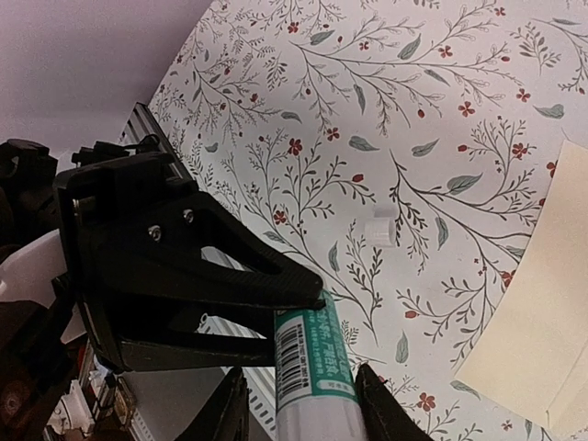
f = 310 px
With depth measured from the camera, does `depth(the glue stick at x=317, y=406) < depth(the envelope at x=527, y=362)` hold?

Yes.

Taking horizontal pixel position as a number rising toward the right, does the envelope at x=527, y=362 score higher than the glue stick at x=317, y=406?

Yes.

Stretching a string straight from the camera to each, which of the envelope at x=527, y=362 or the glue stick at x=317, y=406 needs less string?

The glue stick.

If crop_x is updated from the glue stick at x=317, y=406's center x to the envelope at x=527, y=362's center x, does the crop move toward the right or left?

Right.

